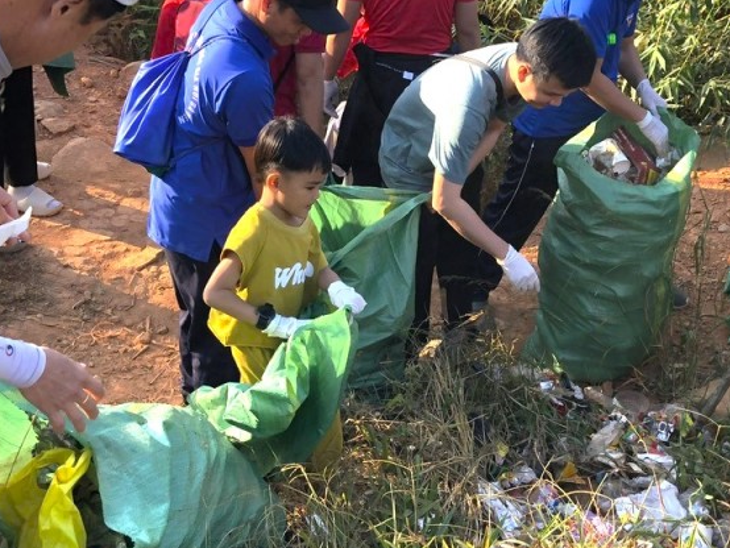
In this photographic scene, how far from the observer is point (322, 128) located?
3.64m

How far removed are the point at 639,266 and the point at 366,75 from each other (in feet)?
4.22

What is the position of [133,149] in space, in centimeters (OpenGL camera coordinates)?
(-59, 32, -274)

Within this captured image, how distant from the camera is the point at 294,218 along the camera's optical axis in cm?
271

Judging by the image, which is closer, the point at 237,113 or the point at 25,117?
the point at 237,113

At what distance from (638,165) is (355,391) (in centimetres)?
116

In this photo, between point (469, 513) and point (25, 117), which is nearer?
point (469, 513)

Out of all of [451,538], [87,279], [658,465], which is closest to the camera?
[451,538]

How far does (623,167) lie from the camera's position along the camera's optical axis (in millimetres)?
3378

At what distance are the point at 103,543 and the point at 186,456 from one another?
27 cm

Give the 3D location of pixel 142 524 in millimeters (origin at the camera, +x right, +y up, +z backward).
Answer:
(-445, -503, -2166)

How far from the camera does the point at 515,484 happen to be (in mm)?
2796

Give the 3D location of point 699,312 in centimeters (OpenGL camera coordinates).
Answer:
(116, -13, -378)

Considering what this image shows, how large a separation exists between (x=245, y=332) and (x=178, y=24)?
3.94 ft

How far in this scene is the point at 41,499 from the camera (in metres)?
2.36

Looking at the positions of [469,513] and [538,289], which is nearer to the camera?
[469,513]

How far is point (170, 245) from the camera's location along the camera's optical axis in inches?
113

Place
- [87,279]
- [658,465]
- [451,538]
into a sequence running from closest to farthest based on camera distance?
[451,538]
[658,465]
[87,279]

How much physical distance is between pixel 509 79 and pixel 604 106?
563mm

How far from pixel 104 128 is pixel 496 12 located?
210 cm

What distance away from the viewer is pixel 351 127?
393 centimetres

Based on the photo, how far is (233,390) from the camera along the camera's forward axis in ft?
8.41

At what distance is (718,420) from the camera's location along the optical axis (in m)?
3.25
